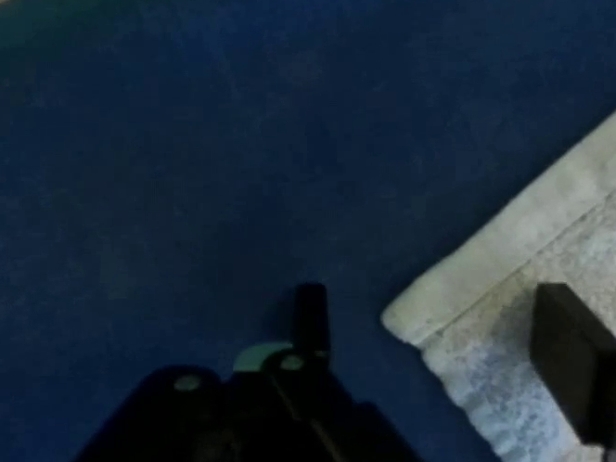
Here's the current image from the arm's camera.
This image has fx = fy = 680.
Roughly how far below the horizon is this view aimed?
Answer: 79°.
